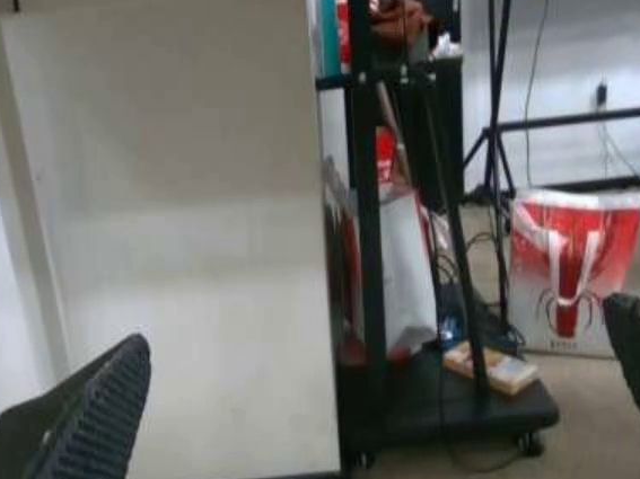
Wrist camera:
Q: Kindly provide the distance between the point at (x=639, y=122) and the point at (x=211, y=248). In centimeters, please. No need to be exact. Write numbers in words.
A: two hundred seventy-four centimetres
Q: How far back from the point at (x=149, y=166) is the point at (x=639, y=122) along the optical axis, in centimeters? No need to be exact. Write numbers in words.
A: two hundred centimetres
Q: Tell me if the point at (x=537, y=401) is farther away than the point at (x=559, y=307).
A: no
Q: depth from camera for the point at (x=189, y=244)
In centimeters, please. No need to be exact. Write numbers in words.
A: eighty-nine centimetres
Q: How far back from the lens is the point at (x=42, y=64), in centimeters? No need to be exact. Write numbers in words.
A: eighty-four centimetres
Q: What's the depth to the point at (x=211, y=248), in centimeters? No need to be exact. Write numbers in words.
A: eighty-nine centimetres
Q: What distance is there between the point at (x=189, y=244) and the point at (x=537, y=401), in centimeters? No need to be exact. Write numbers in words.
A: sixty-eight centimetres
